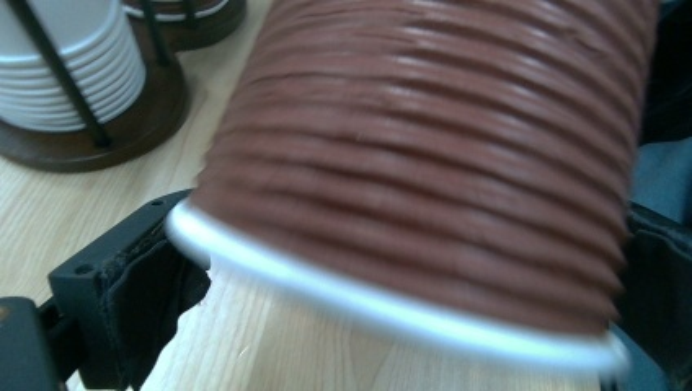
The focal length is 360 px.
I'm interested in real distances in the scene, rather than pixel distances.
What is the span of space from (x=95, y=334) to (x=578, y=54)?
0.098 meters

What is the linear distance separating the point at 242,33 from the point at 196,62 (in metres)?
0.044

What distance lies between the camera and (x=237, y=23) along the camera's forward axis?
0.256 meters

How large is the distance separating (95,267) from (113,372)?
0.82 inches

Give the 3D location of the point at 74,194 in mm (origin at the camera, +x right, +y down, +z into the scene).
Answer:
(-137, -1, 178)

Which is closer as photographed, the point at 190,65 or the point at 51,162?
the point at 51,162

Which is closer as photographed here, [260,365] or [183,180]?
[260,365]

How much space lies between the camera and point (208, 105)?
8.70 inches

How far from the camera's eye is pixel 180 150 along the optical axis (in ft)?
0.663

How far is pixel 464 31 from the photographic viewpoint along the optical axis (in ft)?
0.192

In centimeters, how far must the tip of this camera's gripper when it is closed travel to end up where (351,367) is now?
9.6

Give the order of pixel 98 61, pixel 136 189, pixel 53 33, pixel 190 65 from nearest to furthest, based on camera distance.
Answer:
pixel 53 33, pixel 98 61, pixel 136 189, pixel 190 65

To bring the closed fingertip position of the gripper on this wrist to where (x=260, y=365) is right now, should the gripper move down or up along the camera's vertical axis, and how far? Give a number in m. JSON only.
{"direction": "down", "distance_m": 0.075}

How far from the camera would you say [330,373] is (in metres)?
0.163

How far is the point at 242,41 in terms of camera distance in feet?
0.829

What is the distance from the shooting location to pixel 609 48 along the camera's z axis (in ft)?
0.207

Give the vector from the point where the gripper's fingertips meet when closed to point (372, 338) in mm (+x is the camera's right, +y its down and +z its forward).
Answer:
(3, 68, 63)

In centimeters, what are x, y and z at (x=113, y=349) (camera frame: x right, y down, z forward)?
(-4.2, 2.8, 6.3)

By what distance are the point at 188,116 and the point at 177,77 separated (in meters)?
0.024

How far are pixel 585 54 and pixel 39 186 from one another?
228mm

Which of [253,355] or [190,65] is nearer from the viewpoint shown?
[253,355]

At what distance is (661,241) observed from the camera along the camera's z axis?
0.064 meters

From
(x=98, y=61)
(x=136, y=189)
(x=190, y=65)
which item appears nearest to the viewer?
(x=98, y=61)

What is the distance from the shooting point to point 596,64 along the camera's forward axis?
62 millimetres

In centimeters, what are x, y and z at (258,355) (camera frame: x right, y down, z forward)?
(-4.0, 7.3, 16.1)

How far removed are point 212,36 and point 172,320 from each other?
22.0 centimetres

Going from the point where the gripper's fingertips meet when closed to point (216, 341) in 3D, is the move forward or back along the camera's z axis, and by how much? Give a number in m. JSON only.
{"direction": "forward", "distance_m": 0.048}
